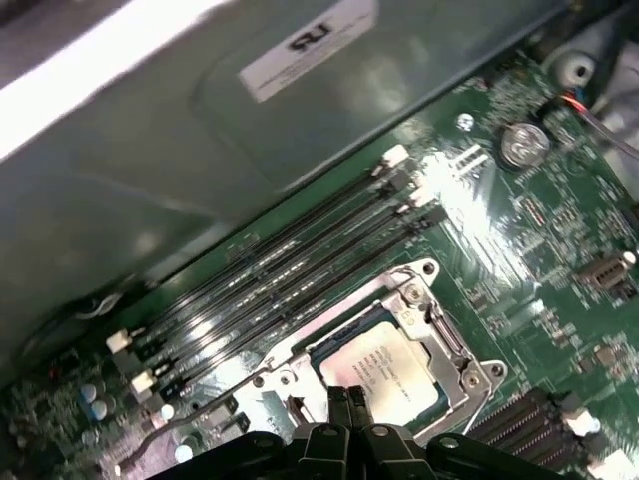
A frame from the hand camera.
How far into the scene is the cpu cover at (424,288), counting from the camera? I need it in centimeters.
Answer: ~17.5 centimeters
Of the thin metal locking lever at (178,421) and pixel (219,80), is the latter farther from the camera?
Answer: no
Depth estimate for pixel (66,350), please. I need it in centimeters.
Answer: ~18.5 centimeters
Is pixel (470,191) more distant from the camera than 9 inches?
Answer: no
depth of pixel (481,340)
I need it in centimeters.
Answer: ~17.9 centimeters
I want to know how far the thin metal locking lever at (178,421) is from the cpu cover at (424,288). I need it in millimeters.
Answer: ~129 millimeters
